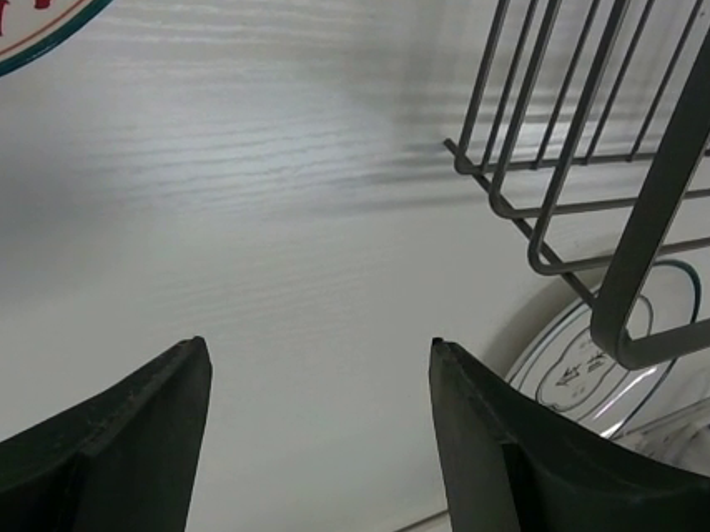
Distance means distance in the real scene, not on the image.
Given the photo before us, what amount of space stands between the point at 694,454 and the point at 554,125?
0.431m

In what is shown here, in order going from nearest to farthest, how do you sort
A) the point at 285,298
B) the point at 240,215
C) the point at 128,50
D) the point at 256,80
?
the point at 128,50
the point at 256,80
the point at 240,215
the point at 285,298

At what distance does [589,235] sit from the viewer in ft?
1.140

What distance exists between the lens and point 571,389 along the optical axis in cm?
43.0

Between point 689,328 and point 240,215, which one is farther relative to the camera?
point 240,215

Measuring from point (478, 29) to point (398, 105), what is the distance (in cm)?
4.0

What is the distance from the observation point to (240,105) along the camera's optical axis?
8.16 inches

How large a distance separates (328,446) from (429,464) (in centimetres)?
9.0

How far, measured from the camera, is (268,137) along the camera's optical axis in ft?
0.717

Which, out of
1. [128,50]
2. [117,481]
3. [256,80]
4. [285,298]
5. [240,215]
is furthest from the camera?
[285,298]

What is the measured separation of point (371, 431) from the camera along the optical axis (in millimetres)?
344

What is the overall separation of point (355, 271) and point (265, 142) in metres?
0.076

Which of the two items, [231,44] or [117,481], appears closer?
[117,481]

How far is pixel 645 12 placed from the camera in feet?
0.894

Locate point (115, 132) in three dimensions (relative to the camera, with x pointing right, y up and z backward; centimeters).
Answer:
(-7.1, 4.0, -19.2)

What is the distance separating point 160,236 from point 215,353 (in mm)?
61

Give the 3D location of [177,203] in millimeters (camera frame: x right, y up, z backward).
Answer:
(-59, 21, -215)

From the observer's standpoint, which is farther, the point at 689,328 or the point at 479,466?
the point at 689,328

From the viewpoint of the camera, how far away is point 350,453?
1.131 feet

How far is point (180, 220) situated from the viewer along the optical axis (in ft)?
0.717

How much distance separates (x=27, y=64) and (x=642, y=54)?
248 mm

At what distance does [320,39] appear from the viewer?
0.683 ft

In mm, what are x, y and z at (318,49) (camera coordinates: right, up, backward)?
(-12, 70, -210)
